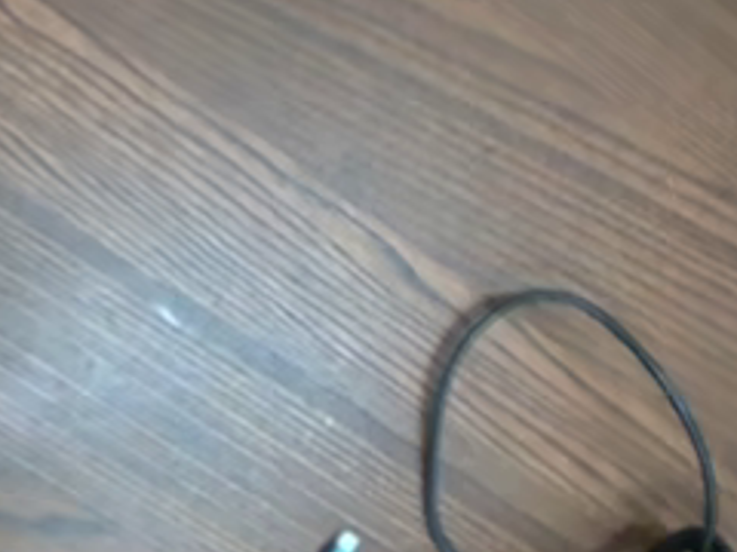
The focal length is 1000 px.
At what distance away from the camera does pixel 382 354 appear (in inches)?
16.73

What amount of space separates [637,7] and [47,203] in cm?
30.1

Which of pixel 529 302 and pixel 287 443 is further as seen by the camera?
pixel 529 302

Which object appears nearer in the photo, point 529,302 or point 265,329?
point 265,329

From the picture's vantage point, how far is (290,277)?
1.351 feet

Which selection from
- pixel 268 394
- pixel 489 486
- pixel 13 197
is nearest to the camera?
pixel 13 197

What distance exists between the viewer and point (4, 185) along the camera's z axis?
36.9cm

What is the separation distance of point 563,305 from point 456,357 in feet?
0.198

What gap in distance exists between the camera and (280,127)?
16.44 inches

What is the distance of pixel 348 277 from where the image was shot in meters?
0.423

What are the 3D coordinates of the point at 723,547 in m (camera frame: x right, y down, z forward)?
(0.163, 0.126, 0.480)

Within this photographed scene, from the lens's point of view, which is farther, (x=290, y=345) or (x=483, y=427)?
(x=483, y=427)

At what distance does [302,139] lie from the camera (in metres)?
0.421

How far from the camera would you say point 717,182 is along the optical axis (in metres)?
0.506

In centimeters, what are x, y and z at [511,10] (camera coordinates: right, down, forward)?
(6.5, -12.3, 47.0)

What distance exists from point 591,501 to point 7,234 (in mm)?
278

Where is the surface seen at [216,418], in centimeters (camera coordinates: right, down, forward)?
(-6.1, 5.7, 39.3)

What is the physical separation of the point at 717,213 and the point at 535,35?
127 millimetres

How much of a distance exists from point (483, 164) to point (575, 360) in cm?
9.8

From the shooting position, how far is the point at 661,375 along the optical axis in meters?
0.480

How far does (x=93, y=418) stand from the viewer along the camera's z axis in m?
0.374

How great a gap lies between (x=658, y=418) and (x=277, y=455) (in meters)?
0.186

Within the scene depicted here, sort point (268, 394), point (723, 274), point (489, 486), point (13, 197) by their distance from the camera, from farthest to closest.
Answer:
1. point (723, 274)
2. point (489, 486)
3. point (268, 394)
4. point (13, 197)
